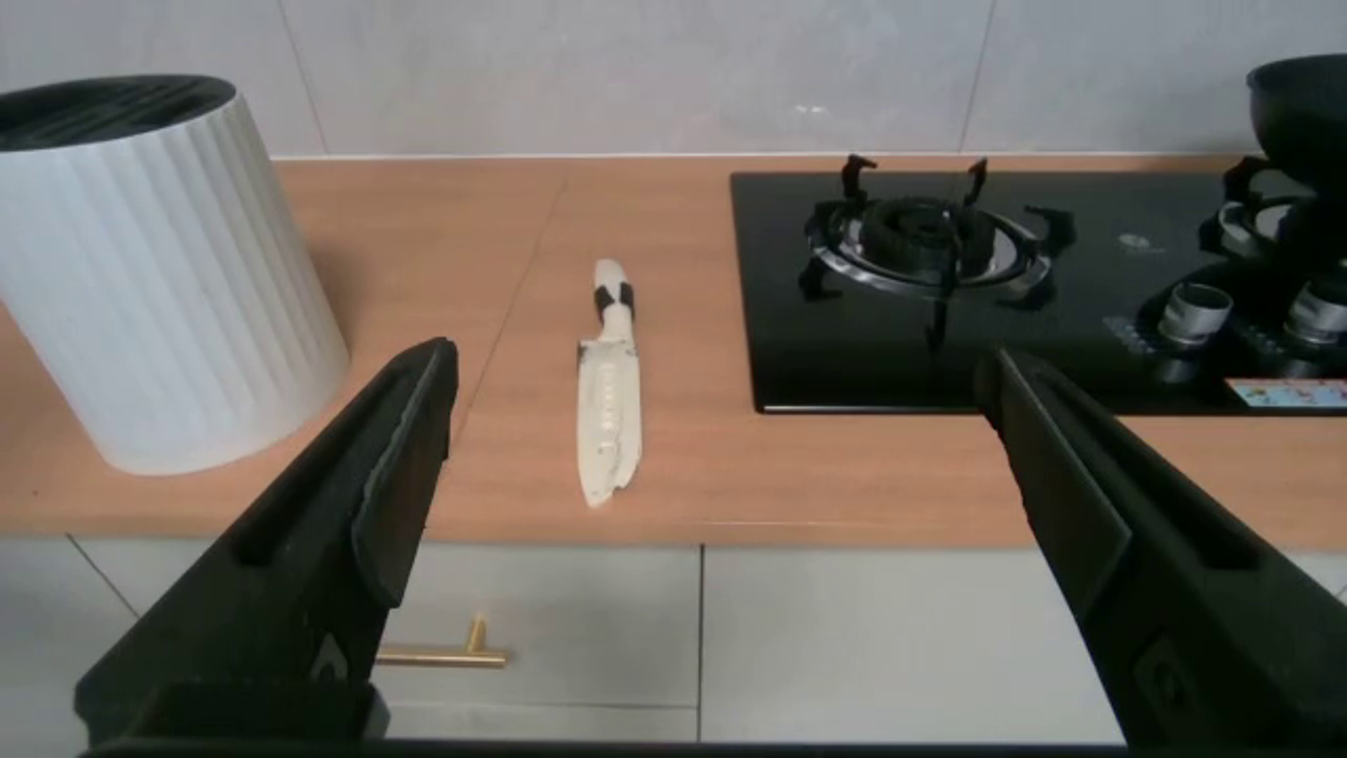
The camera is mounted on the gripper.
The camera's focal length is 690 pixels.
Prompt: What width must the gripper clear to close on the knife?
A: 3 cm
B: 6 cm
C: 4 cm
Response: C

Prompt: Between the holder and the knife, how far is it?
A: 4 cm
B: 14 cm
C: 8 cm
D: 25 cm
Response: D

